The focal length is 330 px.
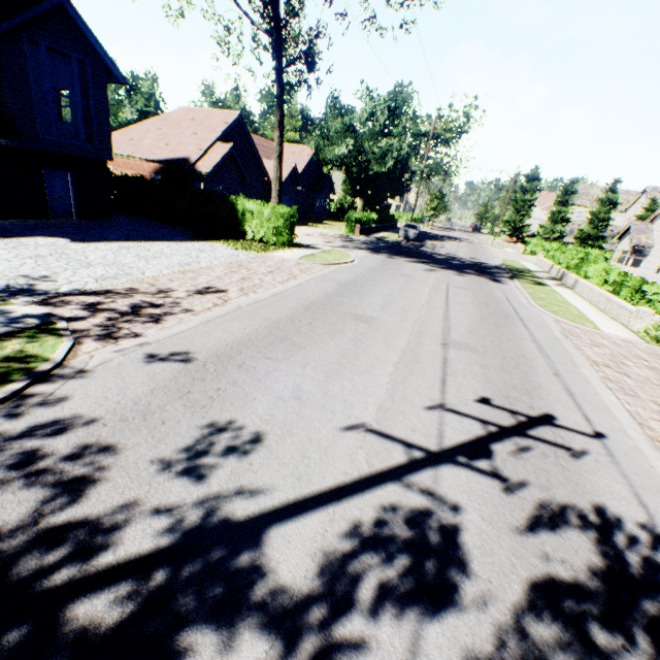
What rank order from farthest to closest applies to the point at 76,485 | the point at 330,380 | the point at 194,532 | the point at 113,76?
the point at 113,76, the point at 330,380, the point at 76,485, the point at 194,532

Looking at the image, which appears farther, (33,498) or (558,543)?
(558,543)

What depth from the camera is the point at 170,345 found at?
6.48m

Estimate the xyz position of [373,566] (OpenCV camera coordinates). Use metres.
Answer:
(0.42, 2.28, 3.19)

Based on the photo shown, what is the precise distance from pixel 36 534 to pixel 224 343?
13.9 feet

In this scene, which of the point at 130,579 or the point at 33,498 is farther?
the point at 33,498

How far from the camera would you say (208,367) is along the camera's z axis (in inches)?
235

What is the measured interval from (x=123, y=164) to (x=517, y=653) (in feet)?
103

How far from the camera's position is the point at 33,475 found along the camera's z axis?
3529mm

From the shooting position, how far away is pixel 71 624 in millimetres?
2465

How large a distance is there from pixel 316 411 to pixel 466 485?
2335 mm

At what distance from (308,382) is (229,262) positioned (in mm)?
9210

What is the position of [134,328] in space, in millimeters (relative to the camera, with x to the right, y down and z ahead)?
(-4085, -32, 6898)

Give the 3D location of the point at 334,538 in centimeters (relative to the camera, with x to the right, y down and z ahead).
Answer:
(5, 214, 338)

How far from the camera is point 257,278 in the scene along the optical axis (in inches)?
460

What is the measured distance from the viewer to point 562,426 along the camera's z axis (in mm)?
5961

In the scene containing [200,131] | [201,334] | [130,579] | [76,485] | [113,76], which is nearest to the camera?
[130,579]

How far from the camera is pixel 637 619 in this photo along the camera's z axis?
3104mm

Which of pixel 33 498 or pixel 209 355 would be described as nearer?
pixel 33 498

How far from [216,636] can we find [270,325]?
20.3ft

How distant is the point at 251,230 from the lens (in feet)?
60.5

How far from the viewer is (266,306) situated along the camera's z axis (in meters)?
9.34

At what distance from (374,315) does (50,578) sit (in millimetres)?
8709
